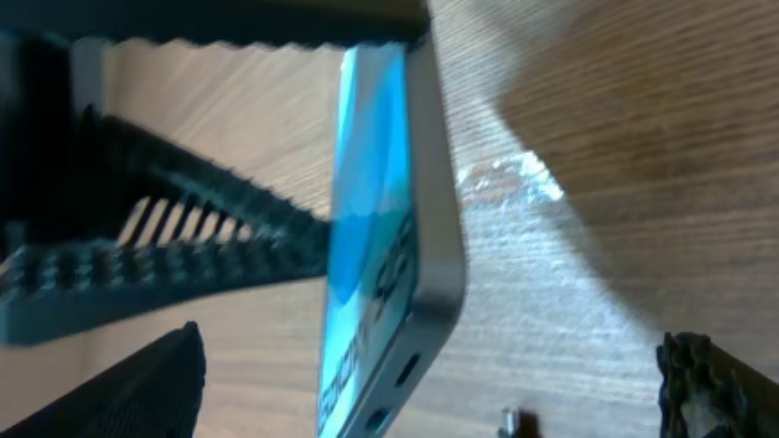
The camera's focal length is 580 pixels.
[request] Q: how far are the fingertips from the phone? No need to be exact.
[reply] 2 cm
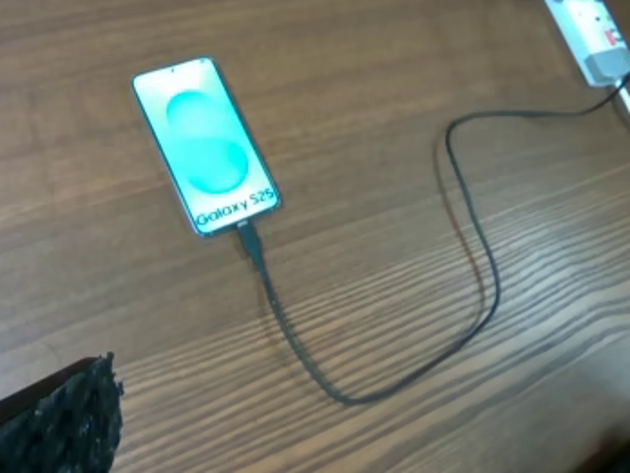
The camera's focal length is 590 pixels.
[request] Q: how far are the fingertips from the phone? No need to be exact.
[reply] 40 cm
